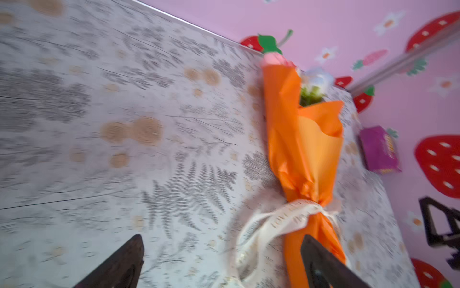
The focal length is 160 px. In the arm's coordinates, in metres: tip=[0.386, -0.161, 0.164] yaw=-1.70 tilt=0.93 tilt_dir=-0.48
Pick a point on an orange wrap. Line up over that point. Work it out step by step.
Orange wrap: at (305, 139)
Going straight down, the gripper lands at: (173, 231)
Offset right in the image ≈ 0.196 m
Offset up in the image ≈ 0.135 m
Image right, in the arm's axes = (cos(yaw), sin(yaw)) = (cos(-1.70), sin(-1.70)) = (-0.129, -0.992)
Image up, in the arm's axes = (-sin(yaw), cos(yaw)) = (0.992, -0.129)
Move = offset right * image right + offset up * image up = 0.196 * (-0.129, -0.992) + 0.135 * (0.992, -0.129) = (0.109, -0.212) m
New position = tip + move = (0.386, -0.161) + (0.109, -0.212) = (0.495, -0.373) m
Length of the move = sqrt(0.109^2 + (-0.212)^2) = 0.238 m
Lined up to begin with (within 0.02 m)? 0.238 >= 0.02, so no
